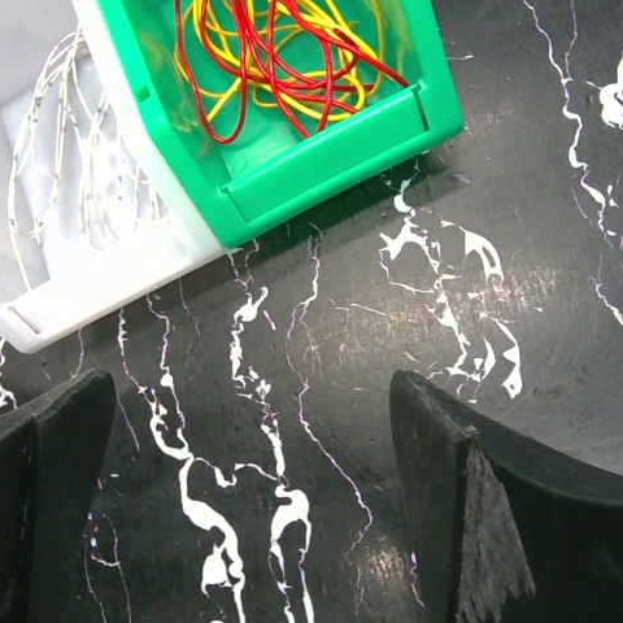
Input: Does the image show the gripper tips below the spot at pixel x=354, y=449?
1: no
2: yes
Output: 1
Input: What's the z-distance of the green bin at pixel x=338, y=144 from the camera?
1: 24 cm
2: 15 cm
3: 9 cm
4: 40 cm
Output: 1
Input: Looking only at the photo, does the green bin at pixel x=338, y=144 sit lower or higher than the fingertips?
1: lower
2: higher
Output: 2
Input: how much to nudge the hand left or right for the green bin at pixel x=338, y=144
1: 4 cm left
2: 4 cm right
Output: 2
